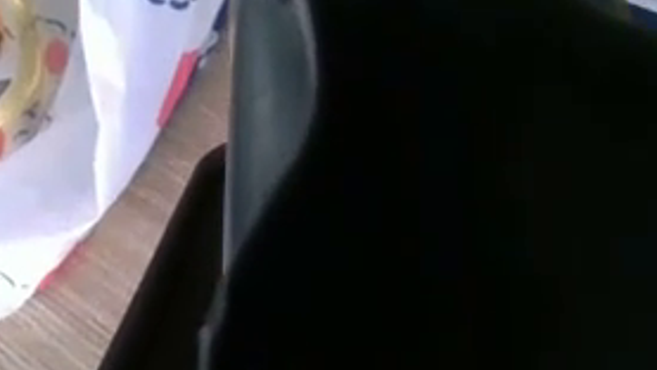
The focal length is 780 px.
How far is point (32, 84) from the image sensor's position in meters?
0.28

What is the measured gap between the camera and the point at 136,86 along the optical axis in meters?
0.20

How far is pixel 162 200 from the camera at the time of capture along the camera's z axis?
26.4cm

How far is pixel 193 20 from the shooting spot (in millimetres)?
203

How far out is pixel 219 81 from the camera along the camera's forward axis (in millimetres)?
261

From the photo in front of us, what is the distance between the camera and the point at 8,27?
27.5cm
